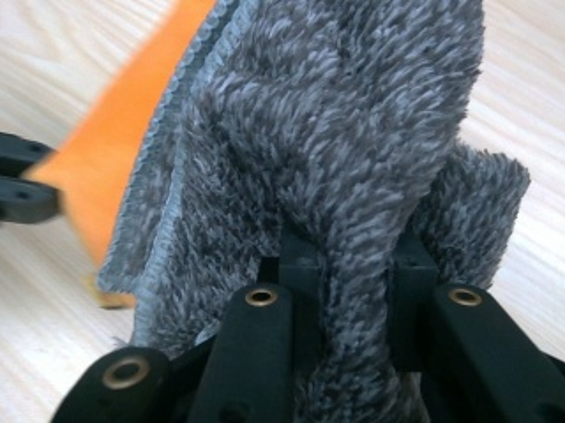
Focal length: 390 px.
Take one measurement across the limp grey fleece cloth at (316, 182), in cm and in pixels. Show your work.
Real span: about 9.5 cm
Opposite edges: (153, 117), (501, 256)
Span in pixels = sqrt((501 - 153)^2 + (256 - 117)^2) = 375 px
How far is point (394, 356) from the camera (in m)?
0.08
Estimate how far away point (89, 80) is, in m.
0.24
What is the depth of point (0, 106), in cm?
23.2
